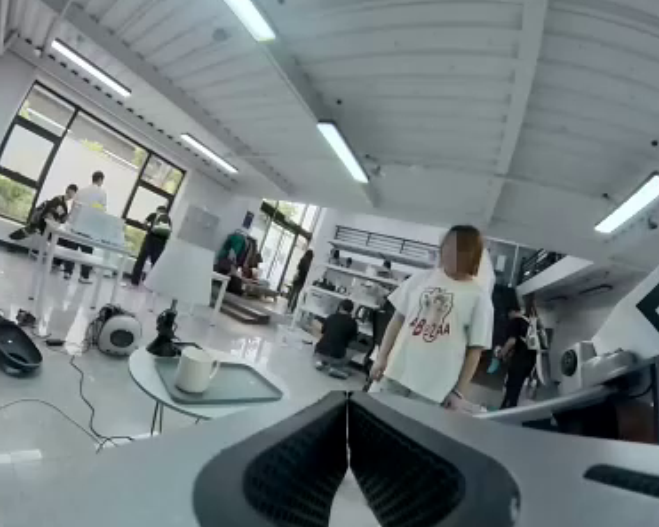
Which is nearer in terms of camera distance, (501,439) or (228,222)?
(501,439)

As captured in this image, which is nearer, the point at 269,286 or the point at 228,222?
the point at 269,286

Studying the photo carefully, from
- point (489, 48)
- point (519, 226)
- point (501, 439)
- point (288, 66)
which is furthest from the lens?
point (519, 226)

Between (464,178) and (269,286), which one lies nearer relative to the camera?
(464,178)

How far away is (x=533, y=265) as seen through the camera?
485.3 centimetres

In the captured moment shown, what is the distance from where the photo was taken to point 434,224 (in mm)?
4252

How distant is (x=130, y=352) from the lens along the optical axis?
70.93 inches

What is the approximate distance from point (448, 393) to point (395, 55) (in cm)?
235.7

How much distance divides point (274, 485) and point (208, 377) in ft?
2.241

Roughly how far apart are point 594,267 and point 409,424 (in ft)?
17.870

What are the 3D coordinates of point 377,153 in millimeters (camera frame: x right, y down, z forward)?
(619, -1449, 3328)

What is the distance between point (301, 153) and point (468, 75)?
8.898 feet

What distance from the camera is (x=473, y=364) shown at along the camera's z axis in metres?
1.090

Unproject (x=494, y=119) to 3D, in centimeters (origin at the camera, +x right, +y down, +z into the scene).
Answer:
(149.2, -132.3, 202.0)

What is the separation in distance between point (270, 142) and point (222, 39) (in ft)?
6.171

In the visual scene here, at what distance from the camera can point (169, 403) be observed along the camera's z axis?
509 millimetres

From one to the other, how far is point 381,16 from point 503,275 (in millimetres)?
5434

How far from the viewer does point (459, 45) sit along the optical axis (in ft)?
4.797

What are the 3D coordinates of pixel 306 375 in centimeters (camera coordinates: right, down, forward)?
(-27.9, 131.4, 301.3)

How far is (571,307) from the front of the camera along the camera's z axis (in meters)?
4.396

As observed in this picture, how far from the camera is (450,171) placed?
9.526 feet

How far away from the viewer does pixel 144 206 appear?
4.691 metres

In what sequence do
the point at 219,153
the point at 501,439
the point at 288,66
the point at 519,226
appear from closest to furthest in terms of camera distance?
the point at 501,439 < the point at 288,66 < the point at 519,226 < the point at 219,153
